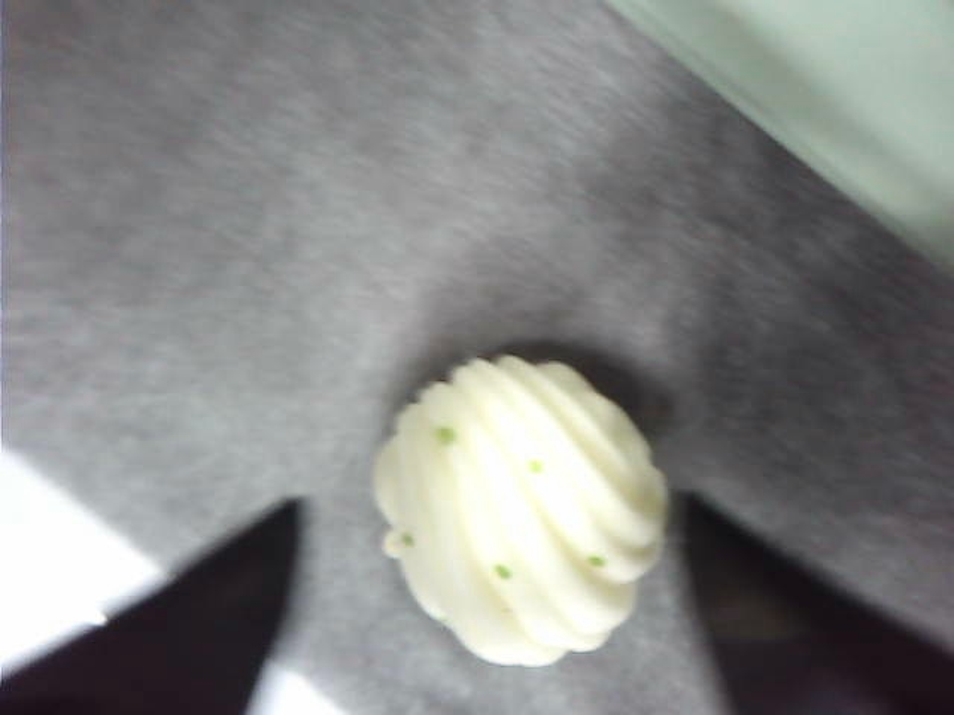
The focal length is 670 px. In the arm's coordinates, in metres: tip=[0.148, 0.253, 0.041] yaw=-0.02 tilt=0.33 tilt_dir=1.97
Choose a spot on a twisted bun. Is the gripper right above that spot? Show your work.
Twisted bun: pixel (519, 507)
Where the gripper would land: (494, 516)
Error right in the image ≈ 0.005 m
Error up in the image ≈ 0.005 m
Image right, in the arm's axes = (cos(yaw), sin(yaw)) = (cos(-0.02), sin(-0.02)) = (1.000, -0.020)
Image up, in the arm's axes = (-sin(yaw), cos(yaw)) = (0.020, 1.000)
Move = error right * image right + error up * image up = 0.005 * (1.000, -0.020) + 0.005 * (0.020, 1.000) = (0.005, 0.005) m
New position = tip + move = (0.148, 0.253) + (0.005, 0.005) = (0.153, 0.258) m
Length of the move = sqrt(0.005^2 + 0.005^2) = 0.007 m
Lined up (within 0.02 m)? 0.007 < 0.02, so yes
